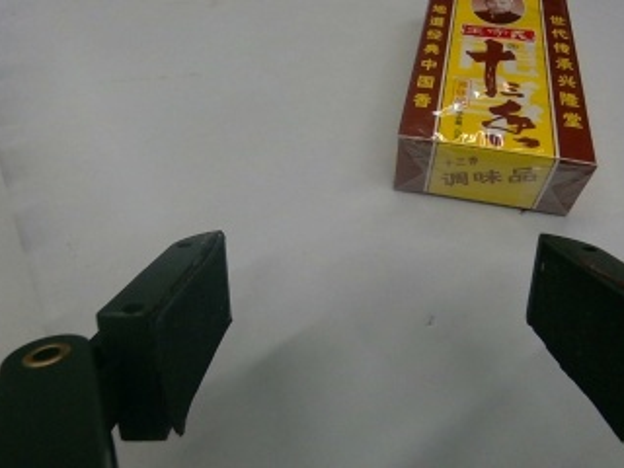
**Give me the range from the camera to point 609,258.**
The depth is 8 cm.

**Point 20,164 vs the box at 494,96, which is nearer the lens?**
The box at 494,96 is closer to the camera.

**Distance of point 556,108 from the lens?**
The camera is 13 cm from point 556,108.

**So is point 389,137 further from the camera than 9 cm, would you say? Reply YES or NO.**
YES.

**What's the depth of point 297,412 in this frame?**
Somewhere near 11 cm.

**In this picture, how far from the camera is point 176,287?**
Approximately 7 cm.

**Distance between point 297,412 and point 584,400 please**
Around 7 cm, point to point.

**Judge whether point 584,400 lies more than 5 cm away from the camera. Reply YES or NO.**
YES.

